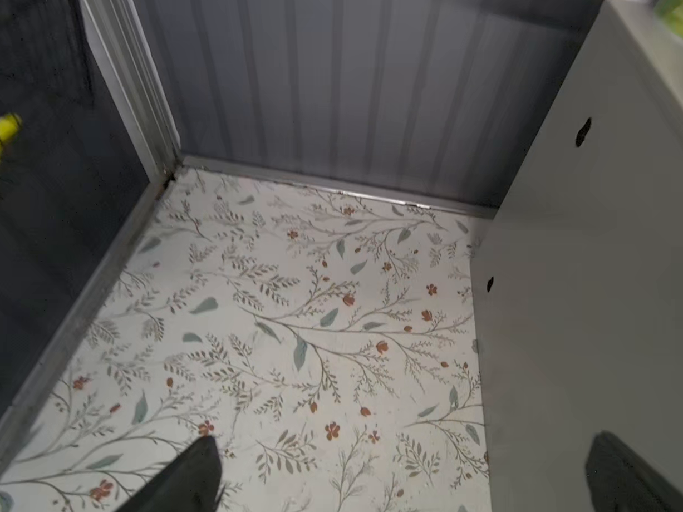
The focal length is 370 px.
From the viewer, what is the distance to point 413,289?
20.35 inches

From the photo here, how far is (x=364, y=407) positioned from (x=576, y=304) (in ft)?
0.844

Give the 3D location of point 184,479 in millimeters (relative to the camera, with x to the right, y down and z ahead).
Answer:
(-32, 44, 88)

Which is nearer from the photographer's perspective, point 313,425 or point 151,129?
point 313,425

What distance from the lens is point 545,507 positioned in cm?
27.9

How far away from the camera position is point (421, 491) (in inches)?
15.13

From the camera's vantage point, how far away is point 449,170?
23.53 inches

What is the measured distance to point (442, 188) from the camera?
2.073 feet

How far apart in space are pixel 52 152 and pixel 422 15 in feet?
1.456

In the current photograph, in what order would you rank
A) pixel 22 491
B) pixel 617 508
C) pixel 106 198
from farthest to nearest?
pixel 106 198, pixel 22 491, pixel 617 508

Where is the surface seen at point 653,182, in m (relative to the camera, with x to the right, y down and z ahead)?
(0.184, -0.040, 0.192)

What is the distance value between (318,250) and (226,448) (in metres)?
0.247

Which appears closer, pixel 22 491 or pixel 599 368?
pixel 599 368

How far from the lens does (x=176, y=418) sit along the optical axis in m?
0.425

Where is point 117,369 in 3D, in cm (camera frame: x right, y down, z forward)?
(-23.3, 11.2, 45.3)

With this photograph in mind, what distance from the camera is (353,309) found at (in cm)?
49.7

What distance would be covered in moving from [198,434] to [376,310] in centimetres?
23.0

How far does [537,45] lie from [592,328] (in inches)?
13.80

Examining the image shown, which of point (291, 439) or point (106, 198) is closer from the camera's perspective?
point (291, 439)

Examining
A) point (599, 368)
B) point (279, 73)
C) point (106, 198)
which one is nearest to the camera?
point (599, 368)

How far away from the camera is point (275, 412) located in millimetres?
429

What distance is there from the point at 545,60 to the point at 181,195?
535 mm

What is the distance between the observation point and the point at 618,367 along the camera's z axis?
210 millimetres
